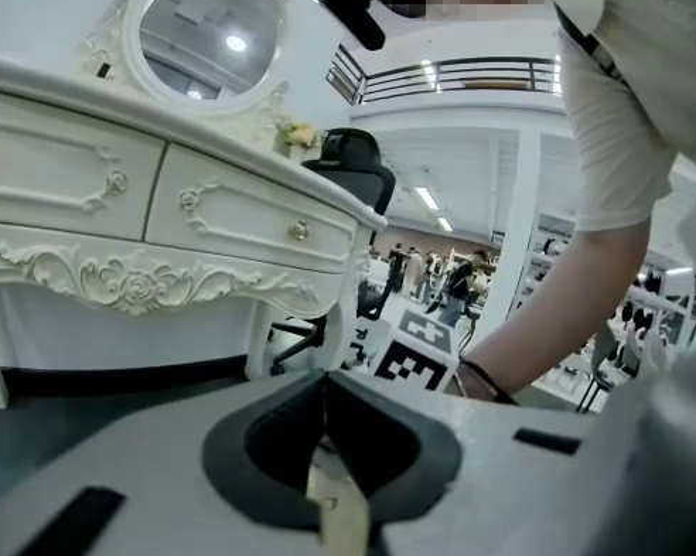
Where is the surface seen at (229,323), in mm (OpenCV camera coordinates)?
(-455, 182, 752)

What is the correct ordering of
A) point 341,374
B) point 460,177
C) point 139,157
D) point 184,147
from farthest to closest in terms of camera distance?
point 460,177
point 184,147
point 139,157
point 341,374

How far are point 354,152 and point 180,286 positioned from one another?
80.6 centimetres

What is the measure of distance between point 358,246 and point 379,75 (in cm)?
404.4

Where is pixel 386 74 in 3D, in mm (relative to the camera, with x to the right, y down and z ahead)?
(725, -3344, 2661)

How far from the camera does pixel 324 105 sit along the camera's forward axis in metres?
2.459

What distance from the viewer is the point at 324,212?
36.1 cm

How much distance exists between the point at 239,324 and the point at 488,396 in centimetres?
84.1

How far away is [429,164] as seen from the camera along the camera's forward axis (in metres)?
3.548

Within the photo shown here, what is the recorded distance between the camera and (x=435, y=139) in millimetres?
2546

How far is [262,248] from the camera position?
11.92 inches

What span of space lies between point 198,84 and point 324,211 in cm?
58.3

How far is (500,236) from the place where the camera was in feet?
16.083

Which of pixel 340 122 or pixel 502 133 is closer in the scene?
pixel 502 133

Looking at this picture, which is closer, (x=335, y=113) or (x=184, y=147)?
(x=184, y=147)

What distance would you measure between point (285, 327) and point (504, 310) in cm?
192.4

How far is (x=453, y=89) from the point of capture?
2.196m

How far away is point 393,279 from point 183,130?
40.45 inches

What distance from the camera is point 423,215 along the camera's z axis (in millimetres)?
5292

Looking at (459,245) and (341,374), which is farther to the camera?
(459,245)

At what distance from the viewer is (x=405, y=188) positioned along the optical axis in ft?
15.089

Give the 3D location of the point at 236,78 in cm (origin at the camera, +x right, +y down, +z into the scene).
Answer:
(-34.2, -63.7, 46.2)

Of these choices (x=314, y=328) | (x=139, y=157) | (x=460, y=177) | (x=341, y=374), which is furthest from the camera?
(x=460, y=177)
